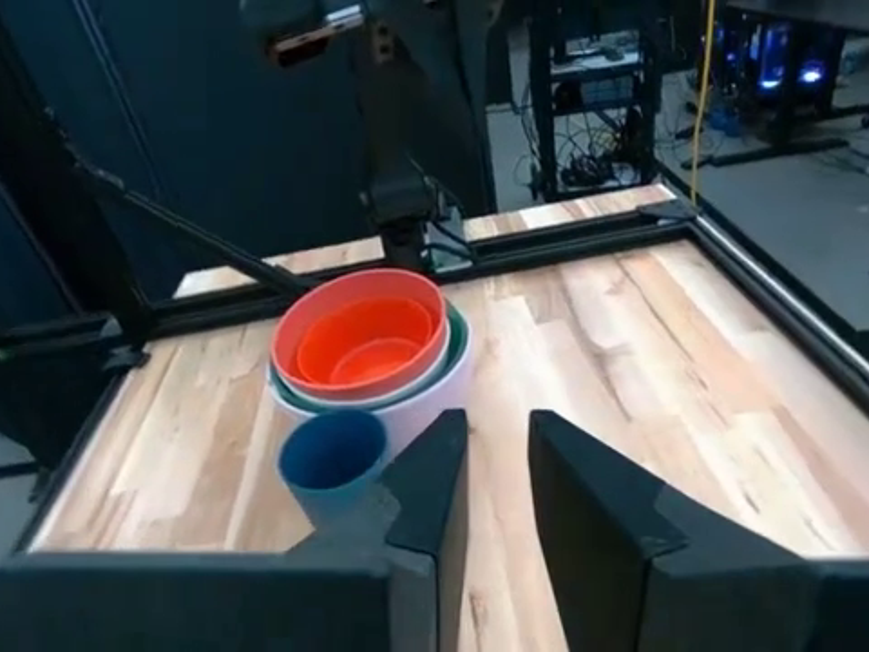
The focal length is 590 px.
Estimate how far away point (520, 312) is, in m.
0.687
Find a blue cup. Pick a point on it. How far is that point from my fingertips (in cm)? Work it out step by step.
Where the fingertips would meet: pixel (497, 430), depth ≈ 10.9 cm
Blue cup: pixel (332, 459), depth ≈ 43.4 cm
Forward = object depth − fingertip depth = 43.4 − 10.9 = 32.5 cm
Right of the fingertips ≈ -9.1 cm
Down from the fingertips ≈ 7.6 cm
Straight-line distance = √(forward² + right² + down²) = √(32.5² + (-9.1)² + 7.6²) = 34.6 cm
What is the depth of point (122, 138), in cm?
144.1
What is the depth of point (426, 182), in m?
0.700
